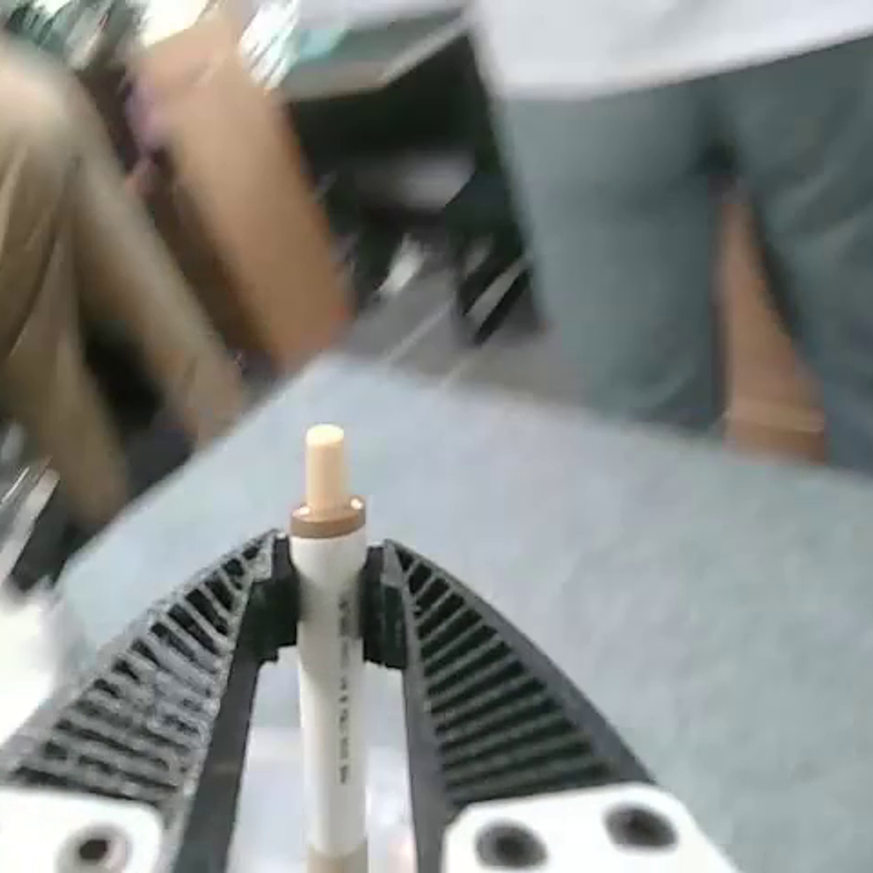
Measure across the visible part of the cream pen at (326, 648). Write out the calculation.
Physical span ≈ 1.1 cm
Opposite edges: (297, 648), (363, 648)
Span in the image = 363 - 297 = 66 px
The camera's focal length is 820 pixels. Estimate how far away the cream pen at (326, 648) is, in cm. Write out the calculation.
Distance from the camera = focal length × physical span / span in the image = 820 × 1.1 / 66 = 13.7 cm
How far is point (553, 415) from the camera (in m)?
0.682
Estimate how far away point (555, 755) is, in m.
0.088
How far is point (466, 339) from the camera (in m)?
1.959
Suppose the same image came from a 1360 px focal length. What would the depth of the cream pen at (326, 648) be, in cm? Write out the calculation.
Distance from the camera = focal length × physical span / span in the image = 1360 × 1.1 / 66 = 22.7 cm
